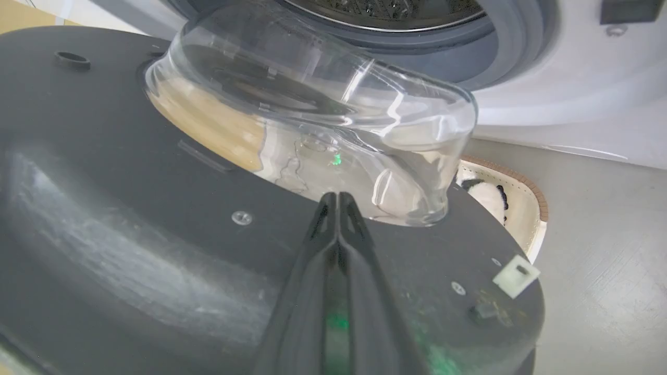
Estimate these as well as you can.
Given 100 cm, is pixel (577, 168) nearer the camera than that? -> yes
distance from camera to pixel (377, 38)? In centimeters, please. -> about 38.5 cm
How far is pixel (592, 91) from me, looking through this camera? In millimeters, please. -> about 198 mm
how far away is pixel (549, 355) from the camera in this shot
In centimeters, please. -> about 47.0 cm
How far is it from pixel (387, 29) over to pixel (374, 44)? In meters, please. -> about 0.027 m
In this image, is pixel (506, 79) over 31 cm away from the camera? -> no
